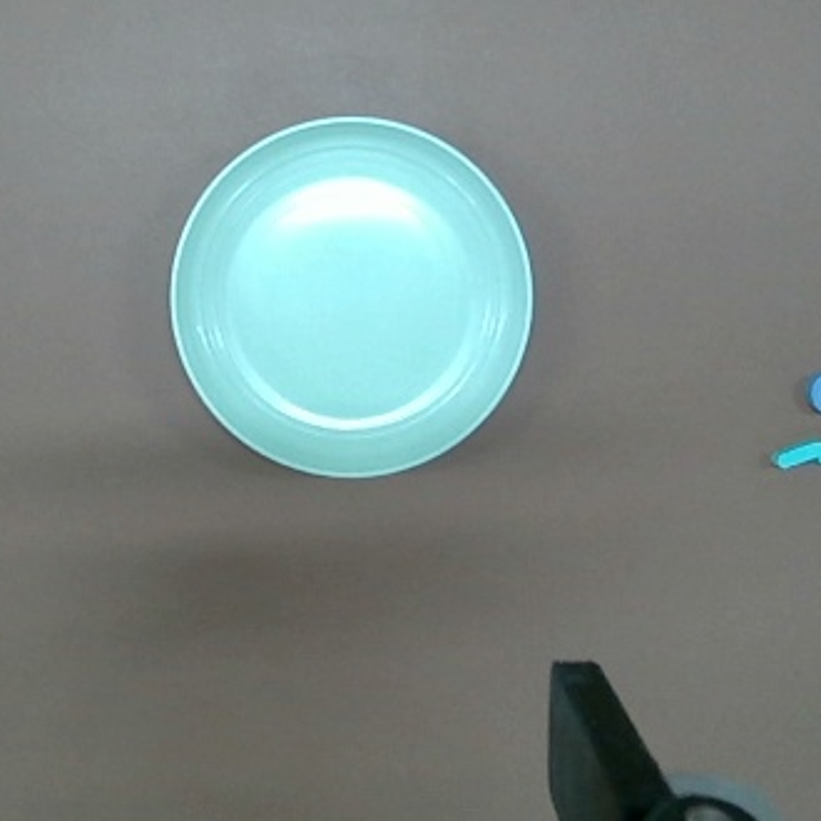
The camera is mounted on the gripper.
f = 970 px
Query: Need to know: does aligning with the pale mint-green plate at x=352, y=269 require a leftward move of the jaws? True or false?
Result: false
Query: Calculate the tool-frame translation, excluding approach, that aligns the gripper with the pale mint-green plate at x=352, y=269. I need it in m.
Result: right by 0.023 metres / up by 0.055 metres
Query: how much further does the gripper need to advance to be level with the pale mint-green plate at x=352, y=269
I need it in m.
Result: 0.388 metres
